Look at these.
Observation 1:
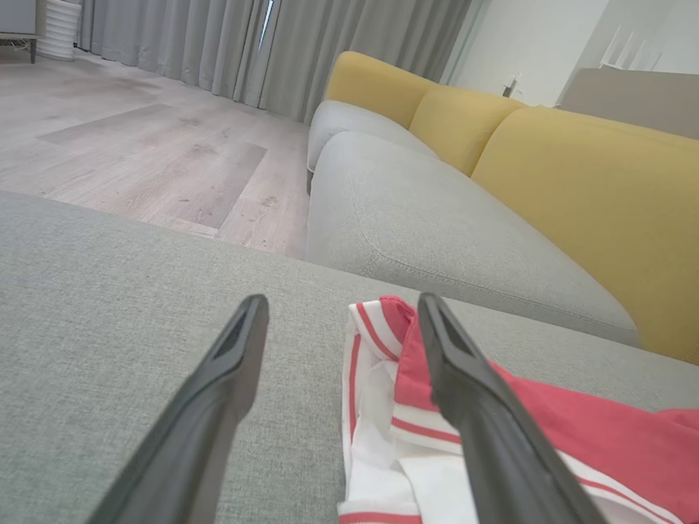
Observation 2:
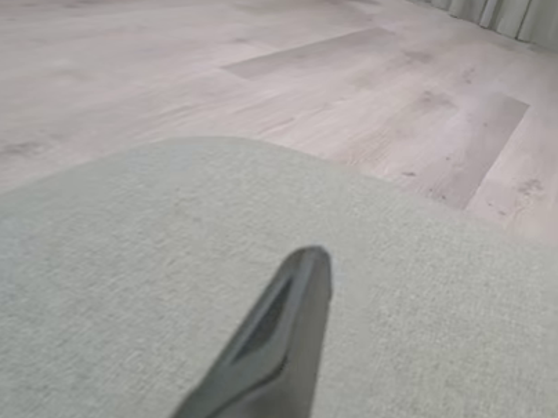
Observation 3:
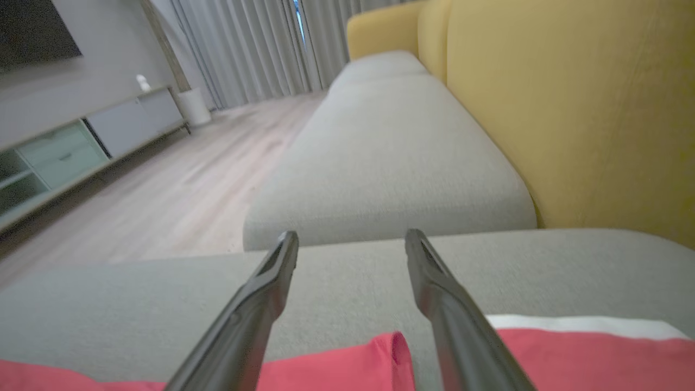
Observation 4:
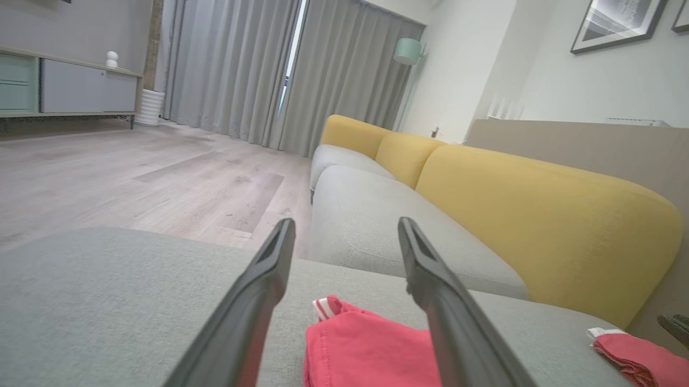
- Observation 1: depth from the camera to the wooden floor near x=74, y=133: 142.8 cm
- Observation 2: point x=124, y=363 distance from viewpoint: 27.0 cm
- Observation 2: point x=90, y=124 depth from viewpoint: 131.5 cm
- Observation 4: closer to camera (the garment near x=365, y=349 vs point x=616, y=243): the garment near x=365, y=349
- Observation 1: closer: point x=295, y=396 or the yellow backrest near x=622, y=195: point x=295, y=396
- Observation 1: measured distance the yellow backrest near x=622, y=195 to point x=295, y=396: 93.6 cm
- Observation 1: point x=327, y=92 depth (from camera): 263.2 cm
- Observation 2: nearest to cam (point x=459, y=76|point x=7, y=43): point x=7, y=43
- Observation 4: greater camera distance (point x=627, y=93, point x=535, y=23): point x=535, y=23
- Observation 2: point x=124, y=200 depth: 38.9 cm
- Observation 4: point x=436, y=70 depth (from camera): 260.3 cm
